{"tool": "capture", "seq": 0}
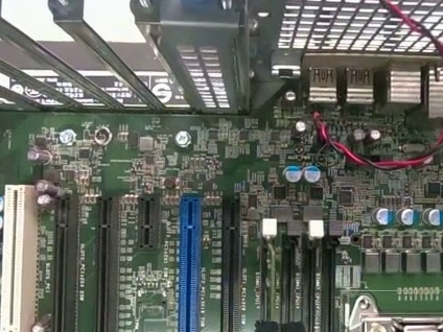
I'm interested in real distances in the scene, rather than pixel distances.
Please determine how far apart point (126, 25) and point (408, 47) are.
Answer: Around 0.116 meters.
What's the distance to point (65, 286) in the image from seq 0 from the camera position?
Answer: Around 0.208 meters.
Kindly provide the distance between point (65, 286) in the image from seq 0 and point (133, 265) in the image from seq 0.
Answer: Around 0.035 meters.
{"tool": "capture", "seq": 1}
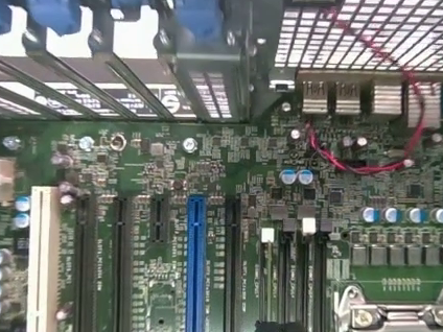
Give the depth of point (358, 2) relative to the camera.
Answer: Around 0.129 meters.
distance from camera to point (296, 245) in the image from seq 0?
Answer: Around 0.201 meters.
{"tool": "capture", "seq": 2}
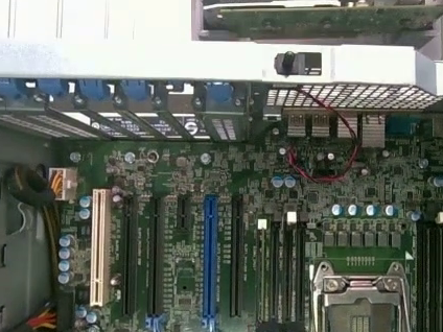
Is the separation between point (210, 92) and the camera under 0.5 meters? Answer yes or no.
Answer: Yes.
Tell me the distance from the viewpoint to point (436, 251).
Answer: Around 0.300 meters.
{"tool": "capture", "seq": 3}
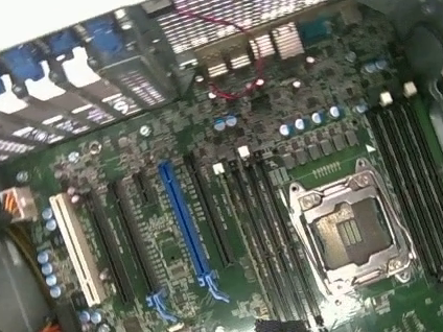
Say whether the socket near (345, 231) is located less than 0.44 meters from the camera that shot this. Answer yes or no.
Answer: Yes.
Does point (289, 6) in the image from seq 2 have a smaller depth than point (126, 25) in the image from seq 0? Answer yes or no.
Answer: No.
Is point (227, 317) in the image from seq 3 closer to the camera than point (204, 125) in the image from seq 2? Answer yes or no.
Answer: No.
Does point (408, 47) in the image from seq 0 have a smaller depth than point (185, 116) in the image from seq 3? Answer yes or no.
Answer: Yes.
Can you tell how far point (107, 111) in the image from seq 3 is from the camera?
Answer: Around 0.293 meters.
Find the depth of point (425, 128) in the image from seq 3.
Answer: Around 0.313 meters.
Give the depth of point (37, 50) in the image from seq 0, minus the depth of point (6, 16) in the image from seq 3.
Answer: -0.045 meters.
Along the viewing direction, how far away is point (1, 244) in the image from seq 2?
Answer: Around 0.267 meters.
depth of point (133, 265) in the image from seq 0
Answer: Around 0.209 meters.
